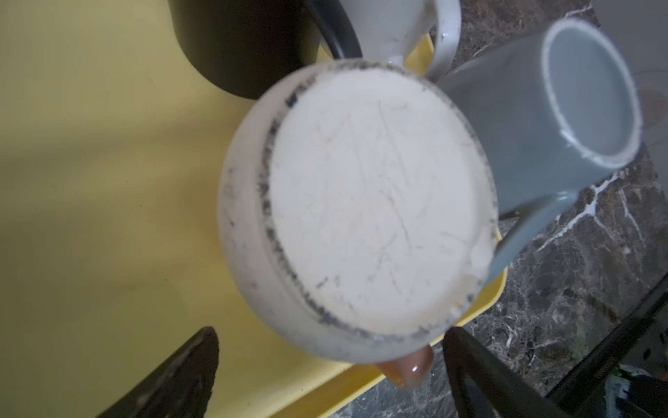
tip-to-black mug near <244, 41> offset	1.6in left, 4.1in up, 2.9in forward
gripper aim correction toward the yellow tray near <117, 125>	4.3in left, 2.8in up
sideways move to the grey mug near <543, 94>	2.7in right
